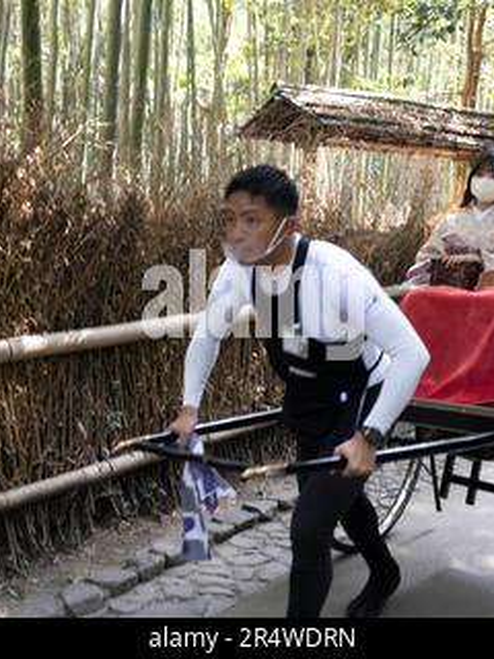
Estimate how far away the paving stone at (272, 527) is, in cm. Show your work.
Opposite edges: (255, 528), (289, 528)
Actual size: about 15.5 cm
Size in the image = 289 - 255 = 34 px
Focal length: about 920 px
Depth = focal length * actual size / size in the image = 920 * 15.5 / 34 = 419.4 cm
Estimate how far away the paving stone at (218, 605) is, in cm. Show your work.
Opposite edges: (205, 609), (237, 600)
Actual size: about 12.0 cm
Size in the image = sqrt((237 - 205)^2 + (609 - 600)^2) = 33 px
Depth = focal length * actual size / size in the image = 920 * 12.0 / 33 = 334.5 cm
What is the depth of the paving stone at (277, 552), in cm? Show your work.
Opposite edges: (263, 552), (291, 552)
Actual size: about 11.9 cm
Size in the image = 291 - 263 = 28 px
Depth = focal length * actual size / size in the image = 920 * 11.9 / 28 = 391.0 cm
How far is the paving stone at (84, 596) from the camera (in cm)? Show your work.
Opposite edges: (60, 598), (108, 598)
Actual size: about 17.0 cm
Size in the image = 108 - 60 = 48 px
Depth = focal length * actual size / size in the image = 920 * 17.0 / 48 = 325.8 cm
